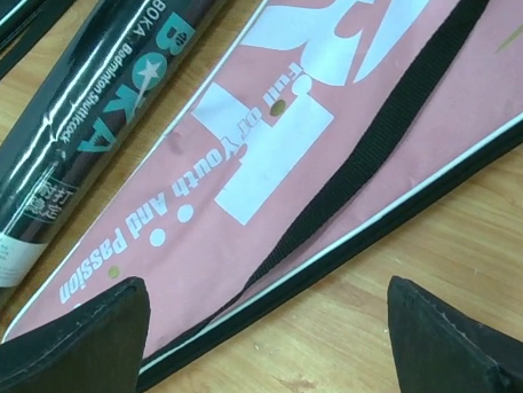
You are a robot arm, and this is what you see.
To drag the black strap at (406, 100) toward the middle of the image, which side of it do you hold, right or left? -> Left.
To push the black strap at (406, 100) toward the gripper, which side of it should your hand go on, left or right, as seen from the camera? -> Right.
